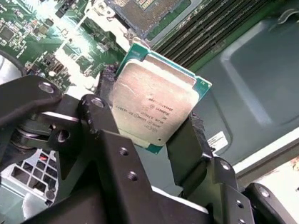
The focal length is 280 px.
Roughly how far is the surface at (277, 128) from the cpu seen at (152, 101) in the actual scene? -> 90 mm
Can you tell me which is farther away, the cpu seen at (152, 101) or the surface at (65, 188)? -> the cpu seen at (152, 101)
Is the surface at (53, 32) set back farther from the camera than the surface at (149, 190)? Answer yes or no. -> yes
From where this photo was taken, how far away is the surface at (200, 107)? -> 262 mm
Do you think the surface at (277, 128) or the surface at (59, 85) is closer to the camera? -> the surface at (277, 128)
